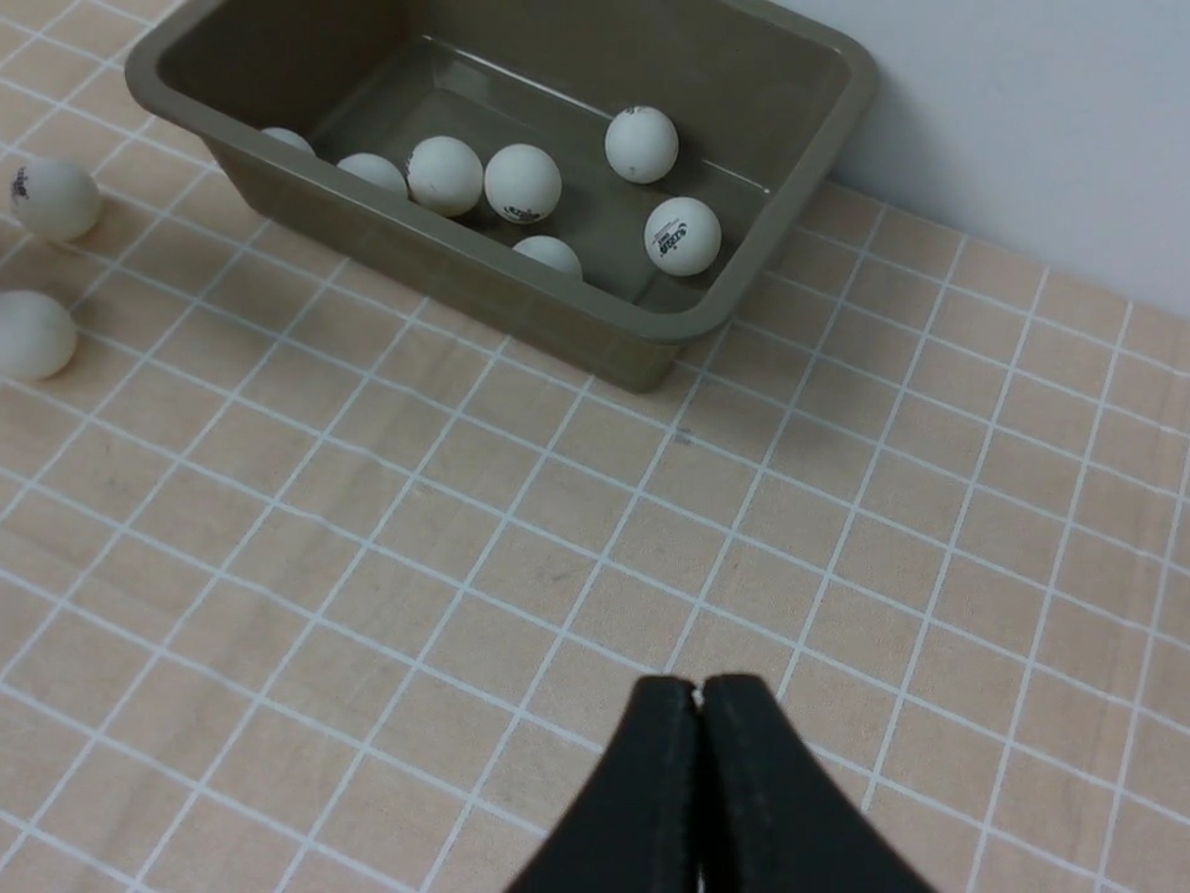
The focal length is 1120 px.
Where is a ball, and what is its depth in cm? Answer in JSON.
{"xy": [441, 165], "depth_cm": 57.0}
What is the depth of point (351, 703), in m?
0.46
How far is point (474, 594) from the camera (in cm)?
48.9
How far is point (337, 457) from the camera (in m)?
0.52
